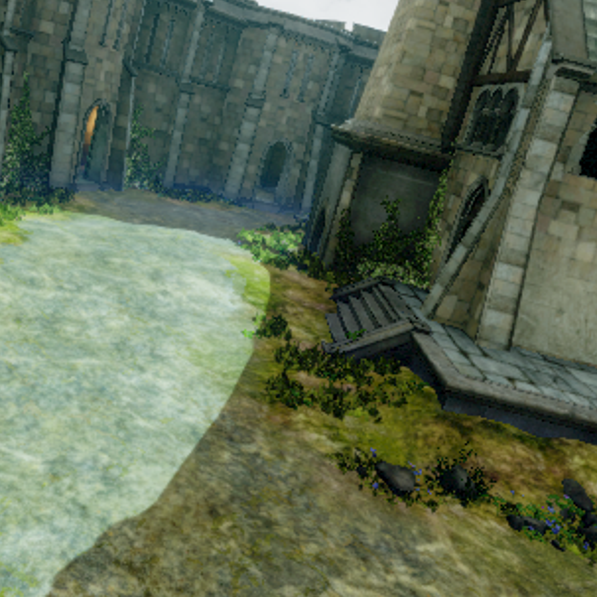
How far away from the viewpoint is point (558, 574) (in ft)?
32.6

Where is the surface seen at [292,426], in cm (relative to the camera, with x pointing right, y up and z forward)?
(-18, -220, 1167)

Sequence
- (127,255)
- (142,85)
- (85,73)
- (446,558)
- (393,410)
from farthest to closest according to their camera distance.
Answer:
(142,85)
(85,73)
(127,255)
(393,410)
(446,558)

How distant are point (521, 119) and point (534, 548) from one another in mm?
9740

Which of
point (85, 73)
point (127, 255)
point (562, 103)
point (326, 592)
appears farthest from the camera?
point (85, 73)

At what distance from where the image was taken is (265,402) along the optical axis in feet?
39.7

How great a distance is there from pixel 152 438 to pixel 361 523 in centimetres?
329

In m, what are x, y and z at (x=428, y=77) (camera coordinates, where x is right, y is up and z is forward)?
(4.06, 7.11, 19.96)

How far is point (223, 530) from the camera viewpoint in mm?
8378

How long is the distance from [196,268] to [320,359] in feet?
17.1

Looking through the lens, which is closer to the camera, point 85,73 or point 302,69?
point 85,73

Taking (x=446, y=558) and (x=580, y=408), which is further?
(x=580, y=408)

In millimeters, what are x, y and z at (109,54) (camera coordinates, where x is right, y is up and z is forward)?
(-8078, 10421, 24990)

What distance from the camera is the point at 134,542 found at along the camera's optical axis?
25.1ft

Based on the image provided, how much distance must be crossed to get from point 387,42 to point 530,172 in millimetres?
9793

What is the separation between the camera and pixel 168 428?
33.5 ft

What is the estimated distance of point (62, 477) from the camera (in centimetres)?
826

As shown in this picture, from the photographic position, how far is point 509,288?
15.5 metres

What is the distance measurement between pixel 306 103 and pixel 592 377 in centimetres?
2353

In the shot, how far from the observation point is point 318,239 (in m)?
24.7

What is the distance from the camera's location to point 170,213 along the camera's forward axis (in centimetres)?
2599

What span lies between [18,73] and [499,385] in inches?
769

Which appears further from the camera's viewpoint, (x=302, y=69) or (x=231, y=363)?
(x=302, y=69)
